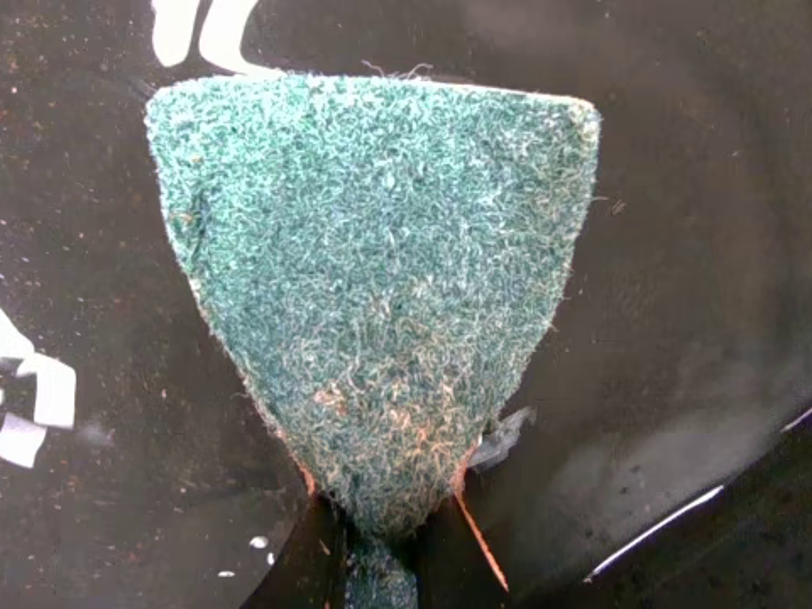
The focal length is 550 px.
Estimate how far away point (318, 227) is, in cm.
7.3
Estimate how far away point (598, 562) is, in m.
0.119
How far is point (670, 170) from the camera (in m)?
0.104
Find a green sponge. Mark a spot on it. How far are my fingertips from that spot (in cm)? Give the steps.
Where the fingertips would meet: pixel (380, 501), depth ≈ 9.5 cm
Green sponge: pixel (376, 197), depth ≈ 7.2 cm
Forward = object depth - fingertip depth = 7.2 - 9.5 = -2.3 cm
Right of the fingertips ≈ 0.0 cm
Down from the fingertips ≈ -4.8 cm
Distance = √(forward² + right² + down²) = √((-2.3)² + 0.0² + (-4.8)²) = 5.3 cm
